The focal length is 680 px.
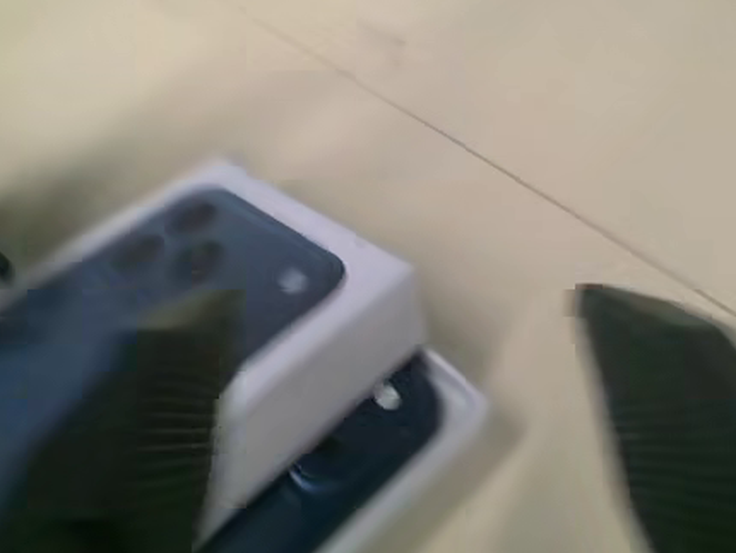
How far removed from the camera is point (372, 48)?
312mm

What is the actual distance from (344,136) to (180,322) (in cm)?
20.2

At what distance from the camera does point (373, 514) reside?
17.6 cm

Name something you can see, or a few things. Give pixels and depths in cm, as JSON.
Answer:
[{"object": "phone", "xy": [324, 478], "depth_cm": 17.5}]

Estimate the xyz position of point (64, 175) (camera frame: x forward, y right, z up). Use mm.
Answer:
(259, -119, 40)

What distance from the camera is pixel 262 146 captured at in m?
0.270

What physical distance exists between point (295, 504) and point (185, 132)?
0.549 ft

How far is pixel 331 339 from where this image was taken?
16.3cm

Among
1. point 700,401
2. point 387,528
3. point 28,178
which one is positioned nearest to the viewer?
point 700,401

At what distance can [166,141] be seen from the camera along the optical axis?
27.2 centimetres

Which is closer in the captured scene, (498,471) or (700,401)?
(700,401)

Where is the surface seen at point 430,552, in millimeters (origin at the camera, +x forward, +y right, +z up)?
(173, 16, -70)

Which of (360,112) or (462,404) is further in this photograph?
(360,112)

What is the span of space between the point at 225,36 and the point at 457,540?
25.3cm

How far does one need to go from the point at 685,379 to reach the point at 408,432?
11.9 centimetres

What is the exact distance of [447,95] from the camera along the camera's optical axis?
29.0 cm

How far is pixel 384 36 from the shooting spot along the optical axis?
318 millimetres

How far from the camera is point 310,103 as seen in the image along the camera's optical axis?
0.943 ft
